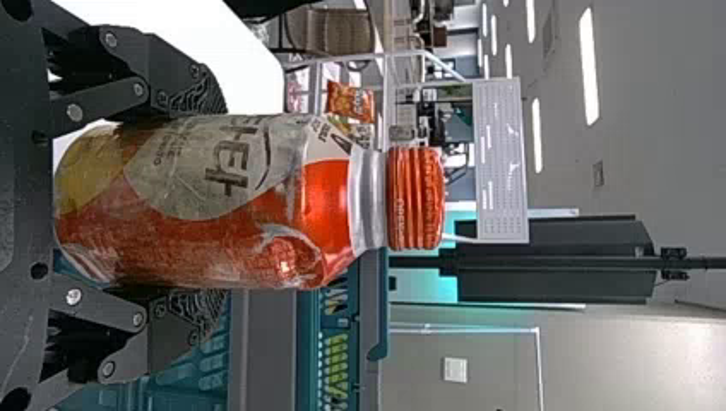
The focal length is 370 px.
Point <606, 141> vs point <617, 363>: is the first one farther from the camera?
Yep
How far off is point <564, 386> from whoever took this picture? Round it.
~2.0 meters
Is point <245, 307> less than 0.1 meters out from the lens?
Nope
Need the farther of point <449, 348> and point <589, 55> from the camera.
Point <589, 55>
How far off is point <682, 194> from whoever took this picture? Round it.
~2.6 meters
dist point <589, 55> to point <617, 363>? Round it.
~3.5 meters
If I drew a straight line from point <606, 141> to point <449, 348>, how long would it be? Round it.
~2.9 meters
